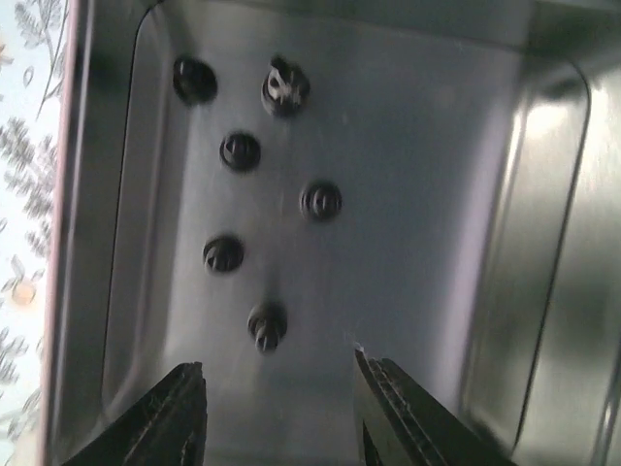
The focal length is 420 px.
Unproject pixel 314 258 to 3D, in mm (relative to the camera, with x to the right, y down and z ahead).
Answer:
(1, 10, 168)

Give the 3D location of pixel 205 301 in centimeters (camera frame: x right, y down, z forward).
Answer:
(-4.3, 2.8, 16.5)

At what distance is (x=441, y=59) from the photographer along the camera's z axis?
0.166 meters

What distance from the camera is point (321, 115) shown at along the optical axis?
0.532ft

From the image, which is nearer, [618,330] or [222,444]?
[618,330]

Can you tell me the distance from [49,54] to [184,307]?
0.112 m

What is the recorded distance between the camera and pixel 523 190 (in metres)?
0.176

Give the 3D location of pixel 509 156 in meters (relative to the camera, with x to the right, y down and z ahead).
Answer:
(0.080, -0.031, 0.173)

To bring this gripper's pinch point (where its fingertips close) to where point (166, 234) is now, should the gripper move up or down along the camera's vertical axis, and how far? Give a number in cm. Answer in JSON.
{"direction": "up", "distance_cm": 3.4}

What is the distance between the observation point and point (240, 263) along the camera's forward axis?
0.162 m

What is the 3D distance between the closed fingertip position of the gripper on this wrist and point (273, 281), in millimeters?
75

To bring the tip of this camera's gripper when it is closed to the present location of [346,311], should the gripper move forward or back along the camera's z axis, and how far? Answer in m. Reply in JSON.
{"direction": "forward", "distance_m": 0.077}

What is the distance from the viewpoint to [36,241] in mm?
161

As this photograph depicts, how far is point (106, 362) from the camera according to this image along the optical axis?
0.163 meters

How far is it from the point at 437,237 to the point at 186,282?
0.103 m

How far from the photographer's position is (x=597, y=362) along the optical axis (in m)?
0.155

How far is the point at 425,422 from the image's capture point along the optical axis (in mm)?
65

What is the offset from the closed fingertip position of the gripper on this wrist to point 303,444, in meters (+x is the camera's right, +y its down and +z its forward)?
(0.002, 0.056, 0.083)

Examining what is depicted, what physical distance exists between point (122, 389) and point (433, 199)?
14.9 cm

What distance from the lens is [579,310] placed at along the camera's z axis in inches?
6.57

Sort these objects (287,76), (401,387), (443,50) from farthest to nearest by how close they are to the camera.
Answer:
(443,50), (287,76), (401,387)

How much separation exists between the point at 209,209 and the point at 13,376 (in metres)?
0.111

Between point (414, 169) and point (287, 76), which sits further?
point (414, 169)

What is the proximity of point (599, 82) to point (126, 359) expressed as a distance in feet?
0.711

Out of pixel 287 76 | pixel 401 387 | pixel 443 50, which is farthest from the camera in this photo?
pixel 443 50
